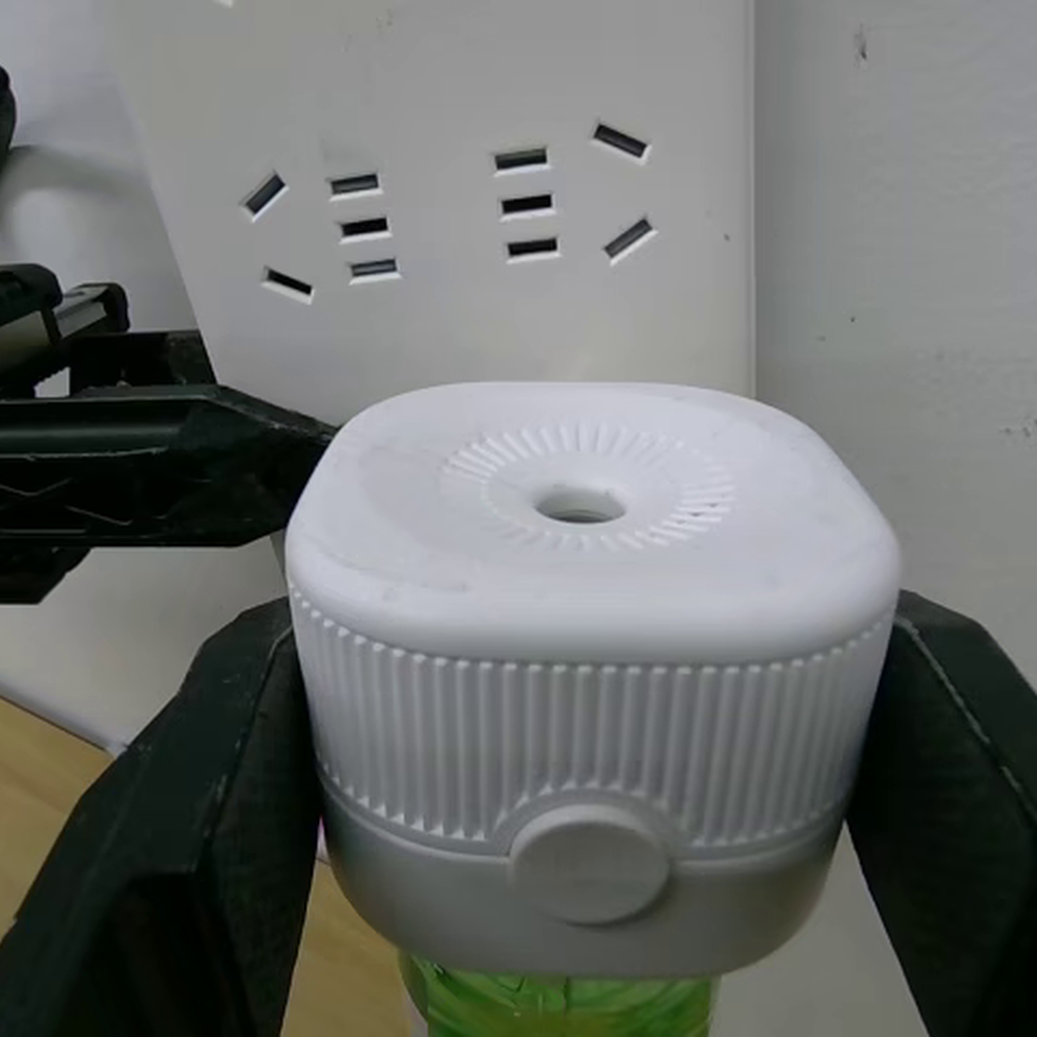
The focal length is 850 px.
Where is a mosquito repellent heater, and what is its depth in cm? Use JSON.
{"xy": [588, 677], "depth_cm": 6.4}
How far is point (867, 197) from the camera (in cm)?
16.5
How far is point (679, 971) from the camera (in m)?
0.079
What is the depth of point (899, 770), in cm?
7.5
